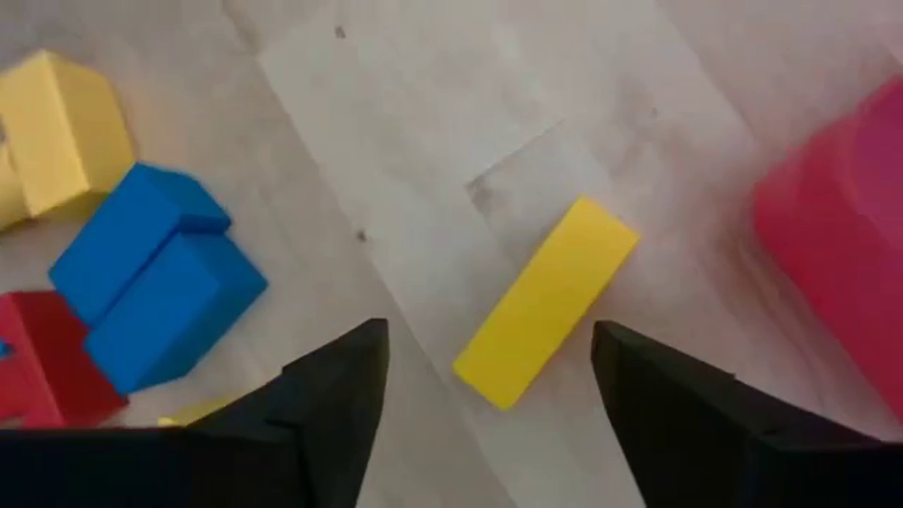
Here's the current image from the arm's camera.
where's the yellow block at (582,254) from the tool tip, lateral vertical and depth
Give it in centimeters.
3.1cm right, 0.4cm up and 4.5cm forward.
